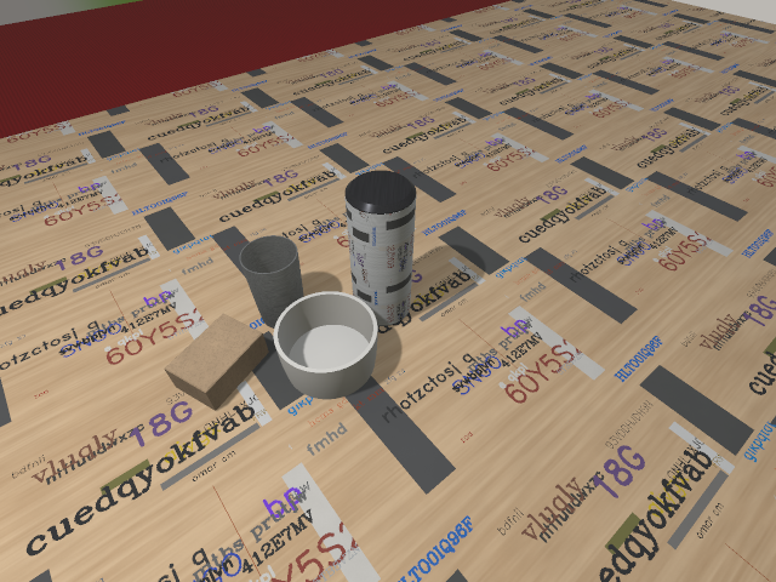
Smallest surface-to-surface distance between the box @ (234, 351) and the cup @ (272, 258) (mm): 21 mm
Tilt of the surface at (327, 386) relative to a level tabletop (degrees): 87°
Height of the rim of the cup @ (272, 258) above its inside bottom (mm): 66 mm
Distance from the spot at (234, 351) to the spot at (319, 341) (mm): 72 mm
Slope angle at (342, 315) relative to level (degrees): 86°
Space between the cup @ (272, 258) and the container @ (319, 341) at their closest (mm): 9 mm
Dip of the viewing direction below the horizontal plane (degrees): 47°
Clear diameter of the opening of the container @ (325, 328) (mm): 75 mm
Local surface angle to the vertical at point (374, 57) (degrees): 90°
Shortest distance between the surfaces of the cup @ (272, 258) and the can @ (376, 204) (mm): 43 mm
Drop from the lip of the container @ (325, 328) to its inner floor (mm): 38 mm
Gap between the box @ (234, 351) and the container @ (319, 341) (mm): 14 mm
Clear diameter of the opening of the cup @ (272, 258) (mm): 45 mm
